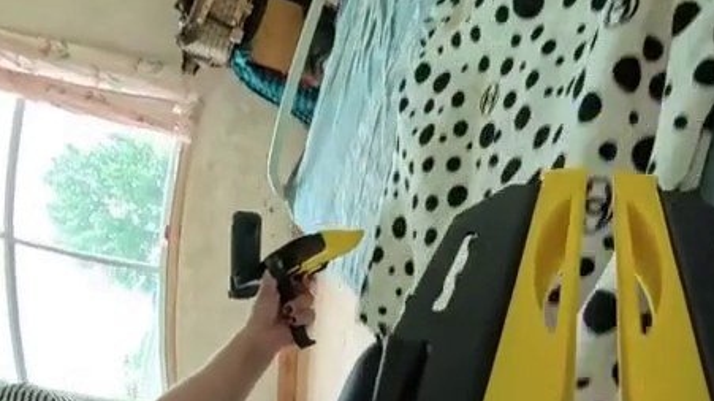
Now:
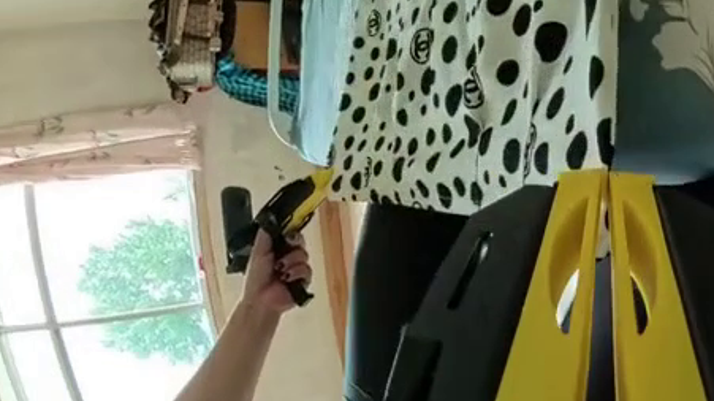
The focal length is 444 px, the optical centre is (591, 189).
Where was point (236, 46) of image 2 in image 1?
[258, 39]
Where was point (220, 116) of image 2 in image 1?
[224, 95]
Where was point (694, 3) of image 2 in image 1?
out of view
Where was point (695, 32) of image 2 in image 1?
out of view
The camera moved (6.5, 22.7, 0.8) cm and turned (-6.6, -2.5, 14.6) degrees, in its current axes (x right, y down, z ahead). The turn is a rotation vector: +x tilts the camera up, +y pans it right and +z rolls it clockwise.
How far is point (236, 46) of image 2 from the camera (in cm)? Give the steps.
In image 1: (258, 39)
Lens distortion: too large to triangulate
Estimated depth ≈ 177.9 cm
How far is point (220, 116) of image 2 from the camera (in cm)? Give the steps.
In image 1: (224, 95)
Lens distortion: too large to triangulate
Estimated depth ≈ 223.1 cm
